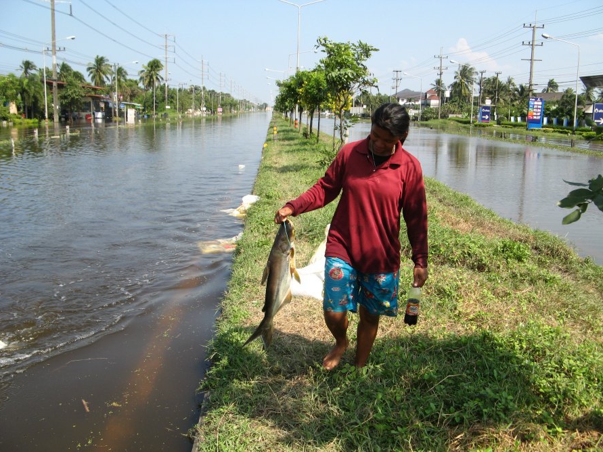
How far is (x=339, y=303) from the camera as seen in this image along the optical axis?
316cm

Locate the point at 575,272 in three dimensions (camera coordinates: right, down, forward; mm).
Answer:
(3285, 556, 6124)

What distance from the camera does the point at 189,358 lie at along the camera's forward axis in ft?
15.6

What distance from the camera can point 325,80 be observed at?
13.3m

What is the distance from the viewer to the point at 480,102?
67.7 meters

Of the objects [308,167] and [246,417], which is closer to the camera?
[246,417]

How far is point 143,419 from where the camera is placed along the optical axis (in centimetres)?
386

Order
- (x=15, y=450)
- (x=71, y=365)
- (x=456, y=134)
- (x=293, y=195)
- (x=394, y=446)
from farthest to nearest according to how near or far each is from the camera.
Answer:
(x=456, y=134), (x=293, y=195), (x=71, y=365), (x=15, y=450), (x=394, y=446)

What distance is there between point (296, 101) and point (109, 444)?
27.6 m

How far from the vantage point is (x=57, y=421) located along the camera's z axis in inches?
152

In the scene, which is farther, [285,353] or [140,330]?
[140,330]

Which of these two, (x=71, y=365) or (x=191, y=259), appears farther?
(x=191, y=259)

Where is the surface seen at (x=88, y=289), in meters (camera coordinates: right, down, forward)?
(-2.78, 0.82, 6.65)

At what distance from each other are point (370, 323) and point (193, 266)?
4.77 m

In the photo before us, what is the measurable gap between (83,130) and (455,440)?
43.2 meters

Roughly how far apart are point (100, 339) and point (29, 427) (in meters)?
1.50

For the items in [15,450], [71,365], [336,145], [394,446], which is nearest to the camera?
[394,446]

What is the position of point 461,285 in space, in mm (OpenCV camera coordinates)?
(1572, 589, 5027)

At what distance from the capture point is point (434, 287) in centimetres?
505

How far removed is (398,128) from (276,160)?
15.6 m

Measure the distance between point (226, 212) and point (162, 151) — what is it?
14.9m

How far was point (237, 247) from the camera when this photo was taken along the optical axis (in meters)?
7.50

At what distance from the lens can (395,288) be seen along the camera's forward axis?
319cm
